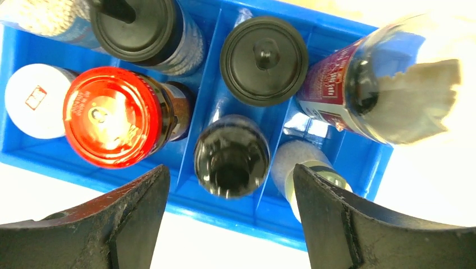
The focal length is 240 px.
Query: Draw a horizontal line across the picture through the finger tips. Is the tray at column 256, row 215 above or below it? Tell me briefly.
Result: The tray at column 256, row 215 appears below the finger tips in the picture.
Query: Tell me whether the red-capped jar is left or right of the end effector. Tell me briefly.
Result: Should be left.
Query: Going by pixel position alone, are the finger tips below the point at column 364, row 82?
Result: Yes.
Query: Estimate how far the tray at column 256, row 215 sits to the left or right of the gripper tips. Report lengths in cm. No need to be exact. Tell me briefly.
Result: My estimate is 2 centimeters to the right.
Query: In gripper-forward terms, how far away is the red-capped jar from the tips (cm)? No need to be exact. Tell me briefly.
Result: Around 3 centimeters to go.
